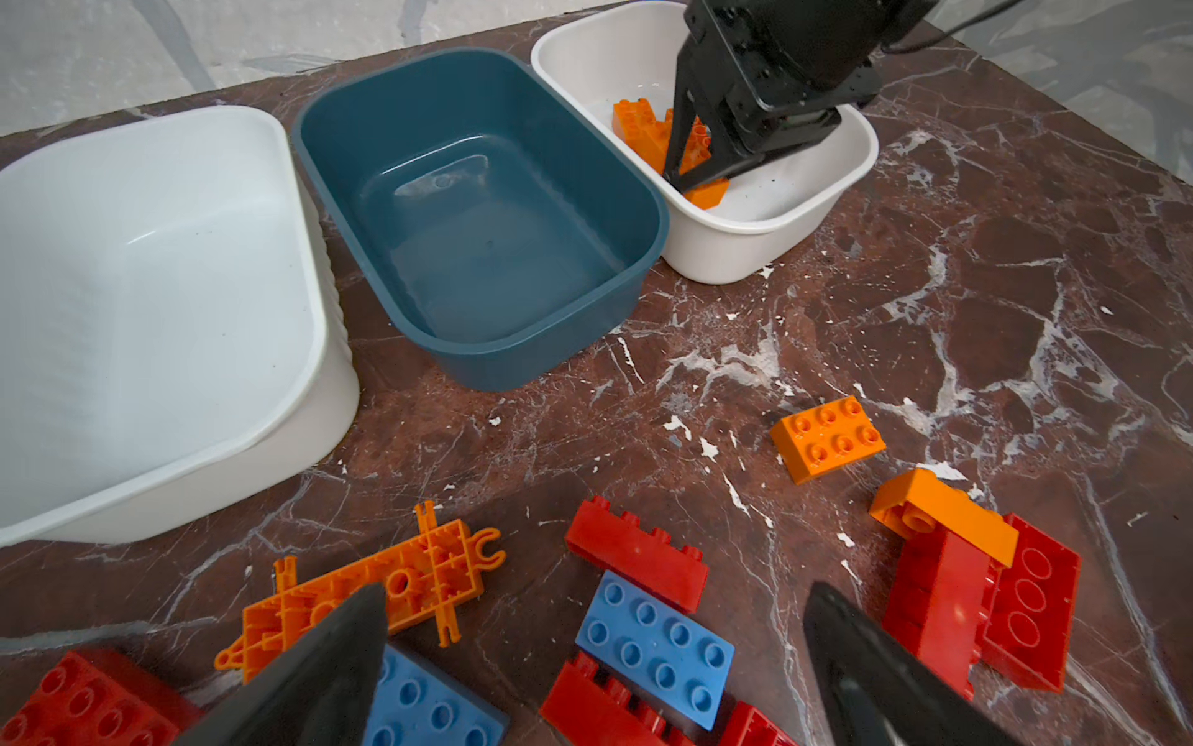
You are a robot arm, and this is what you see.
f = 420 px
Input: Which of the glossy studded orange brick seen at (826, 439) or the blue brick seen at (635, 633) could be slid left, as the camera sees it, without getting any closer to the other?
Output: the blue brick
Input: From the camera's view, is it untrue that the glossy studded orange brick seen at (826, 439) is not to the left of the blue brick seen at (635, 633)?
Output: no
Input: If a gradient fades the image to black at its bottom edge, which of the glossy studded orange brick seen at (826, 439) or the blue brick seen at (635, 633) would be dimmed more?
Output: the blue brick
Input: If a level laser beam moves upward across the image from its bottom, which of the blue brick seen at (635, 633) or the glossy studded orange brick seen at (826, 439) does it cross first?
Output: the blue brick
